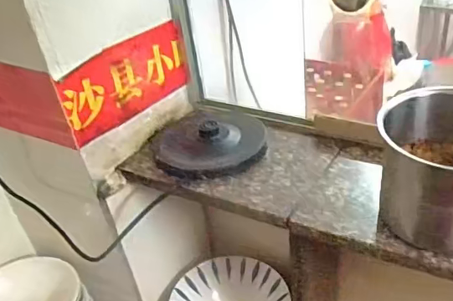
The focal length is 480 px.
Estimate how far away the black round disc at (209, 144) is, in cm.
65.8
